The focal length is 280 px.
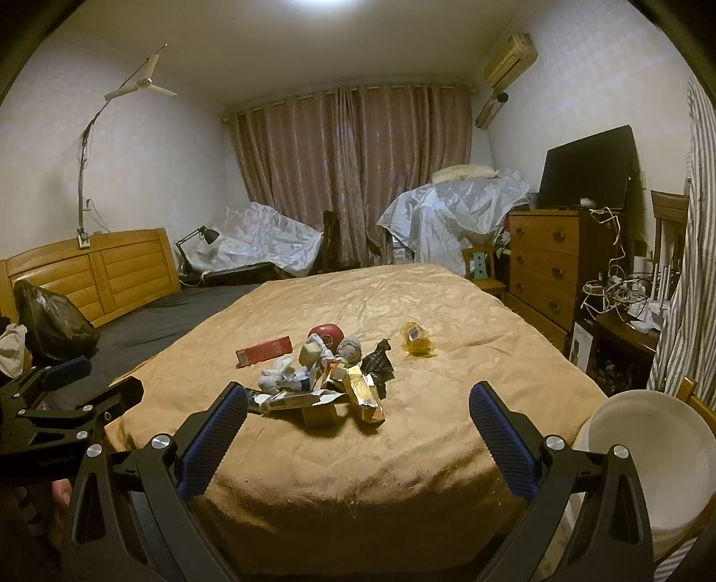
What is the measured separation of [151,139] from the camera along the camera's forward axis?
4.612ft

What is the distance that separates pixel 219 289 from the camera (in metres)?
1.65

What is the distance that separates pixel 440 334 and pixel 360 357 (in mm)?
212

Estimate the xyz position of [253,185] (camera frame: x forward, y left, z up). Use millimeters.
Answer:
(2733, 1183, 1324)

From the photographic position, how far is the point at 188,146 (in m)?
1.92

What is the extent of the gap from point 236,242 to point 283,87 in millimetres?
1887

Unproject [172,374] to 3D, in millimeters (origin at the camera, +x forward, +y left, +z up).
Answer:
(559, 473, -180)

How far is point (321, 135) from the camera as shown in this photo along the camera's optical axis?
99.20 inches

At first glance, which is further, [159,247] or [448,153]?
[448,153]

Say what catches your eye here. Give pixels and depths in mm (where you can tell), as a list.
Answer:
- dark television (586, 168)
- wooden headboard (93, 273)
- wooden dresser (543, 264): 1309 mm

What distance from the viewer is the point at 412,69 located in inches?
82.83

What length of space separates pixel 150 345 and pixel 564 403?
118.7 centimetres

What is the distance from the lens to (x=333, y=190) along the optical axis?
269.8cm

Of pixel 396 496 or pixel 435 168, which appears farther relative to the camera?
pixel 435 168

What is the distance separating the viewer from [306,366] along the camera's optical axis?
510 mm

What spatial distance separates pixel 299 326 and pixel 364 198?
2213 mm

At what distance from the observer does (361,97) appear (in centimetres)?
235.1

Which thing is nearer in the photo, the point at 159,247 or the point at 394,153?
the point at 159,247
